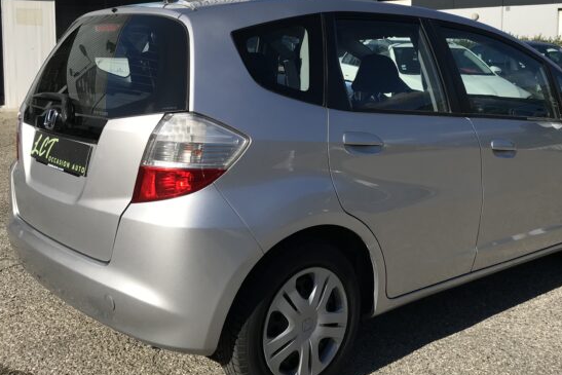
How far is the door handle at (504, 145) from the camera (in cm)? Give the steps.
Opposite edges: (490, 146), (516, 147)
Physical size: about 11.7 cm
Size in pixels = sqrt((516 - 490)^2 + (147 - 146)^2) = 26 px
Focal length: about 660 px
Depth = focal length * physical size / size in pixels = 660 * 11.7 / 26 = 297.0 cm
